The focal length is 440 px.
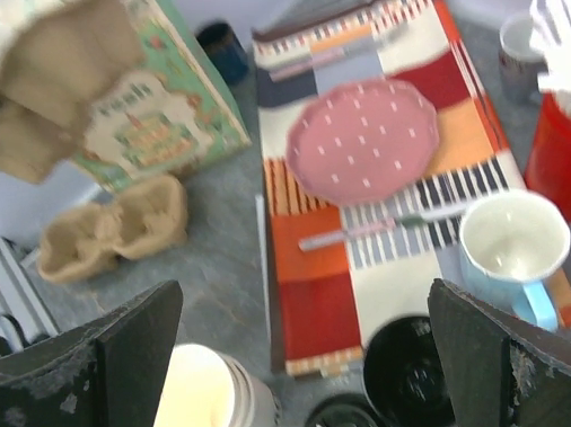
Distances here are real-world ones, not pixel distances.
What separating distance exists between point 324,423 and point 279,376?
97 millimetres

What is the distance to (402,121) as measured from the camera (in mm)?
563

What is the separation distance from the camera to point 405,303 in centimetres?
46.0

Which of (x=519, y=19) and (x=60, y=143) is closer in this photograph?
(x=60, y=143)

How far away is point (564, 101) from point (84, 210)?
0.577 m

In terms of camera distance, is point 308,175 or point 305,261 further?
point 308,175

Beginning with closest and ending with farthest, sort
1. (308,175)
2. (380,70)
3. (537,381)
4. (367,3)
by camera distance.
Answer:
(537,381)
(308,175)
(380,70)
(367,3)

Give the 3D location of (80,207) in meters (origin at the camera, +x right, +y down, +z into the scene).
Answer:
(-0.281, -0.007, 0.623)

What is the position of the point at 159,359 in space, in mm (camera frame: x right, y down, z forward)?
(-36, 43, 129)

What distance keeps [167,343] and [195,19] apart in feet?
2.365

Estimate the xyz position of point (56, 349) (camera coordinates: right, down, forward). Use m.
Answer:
(-0.046, 0.028, 0.091)

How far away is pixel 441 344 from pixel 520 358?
0.052 metres

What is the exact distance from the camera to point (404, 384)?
40.5 cm

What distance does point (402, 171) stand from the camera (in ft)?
1.733

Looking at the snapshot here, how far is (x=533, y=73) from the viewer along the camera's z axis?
470 millimetres

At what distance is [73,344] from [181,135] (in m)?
0.514

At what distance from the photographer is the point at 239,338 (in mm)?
509

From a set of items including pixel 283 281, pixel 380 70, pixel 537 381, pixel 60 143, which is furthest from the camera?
pixel 380 70

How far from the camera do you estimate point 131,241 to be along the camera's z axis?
586 mm

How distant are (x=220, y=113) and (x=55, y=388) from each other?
528 mm

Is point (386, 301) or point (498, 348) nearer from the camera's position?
point (498, 348)

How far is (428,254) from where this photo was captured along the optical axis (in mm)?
478

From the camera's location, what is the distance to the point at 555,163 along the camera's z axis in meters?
0.387
